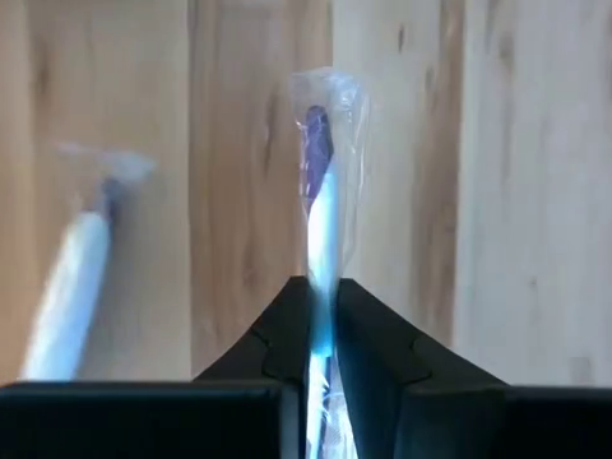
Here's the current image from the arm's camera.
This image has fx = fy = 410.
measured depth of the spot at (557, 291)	151mm.
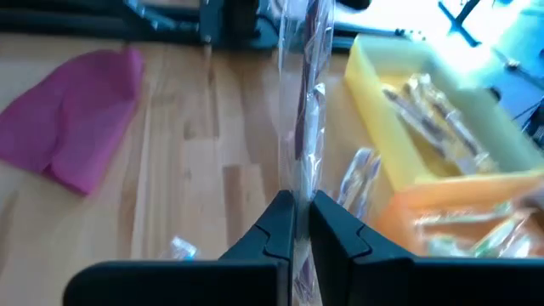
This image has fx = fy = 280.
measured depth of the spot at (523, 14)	3183mm.
